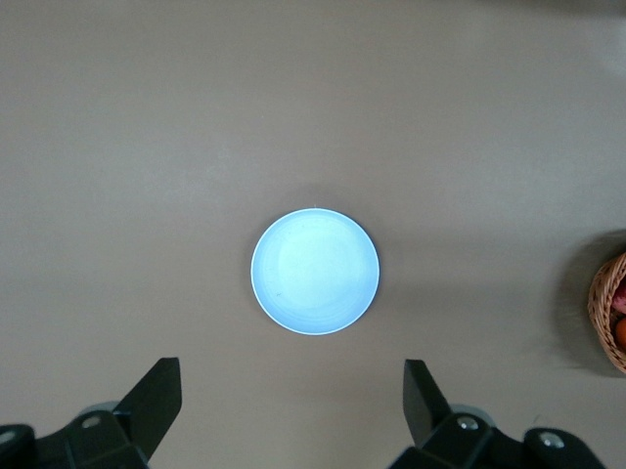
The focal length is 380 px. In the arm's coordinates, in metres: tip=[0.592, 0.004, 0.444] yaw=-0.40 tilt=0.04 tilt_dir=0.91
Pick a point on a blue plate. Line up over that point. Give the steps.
Blue plate: at (316, 271)
Going straight down, the gripper lands at: (307, 263)
Gap right in the picture ≈ 0.014 m
Gap up in the picture ≈ -0.013 m
Picture right, in the arm's axes = (cos(yaw), sin(yaw)) = (cos(-0.40), sin(-0.40)) = (0.921, -0.389)
Picture up, in the arm's axes = (-sin(yaw), cos(yaw)) = (0.389, 0.921)
Move = gap right × picture right + gap up × picture up = 0.014 × (0.921, -0.389) + (-0.013) × (0.389, 0.921) = (0.008, -0.017) m
Goal = tip + move = (0.592, 0.004) + (0.008, -0.017) = (0.600, -0.013) m
Length of the move = √(0.008² + (-0.017)²) = 0.019 m
Already lined up (within 0.02 m)? 0.019 < 0.02, so yes
